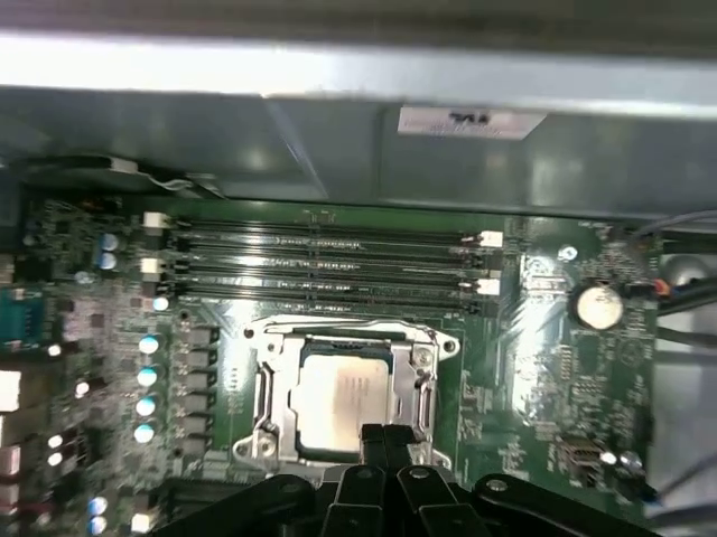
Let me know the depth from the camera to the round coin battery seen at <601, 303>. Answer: ~201mm
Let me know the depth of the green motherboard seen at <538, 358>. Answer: ~208mm
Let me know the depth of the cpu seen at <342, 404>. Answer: ~203mm
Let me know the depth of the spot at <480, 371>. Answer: ~209mm
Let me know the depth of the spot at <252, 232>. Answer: ~211mm
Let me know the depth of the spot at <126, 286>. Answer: ~215mm
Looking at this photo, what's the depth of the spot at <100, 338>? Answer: ~215mm
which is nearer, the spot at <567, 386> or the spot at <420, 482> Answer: the spot at <420, 482>
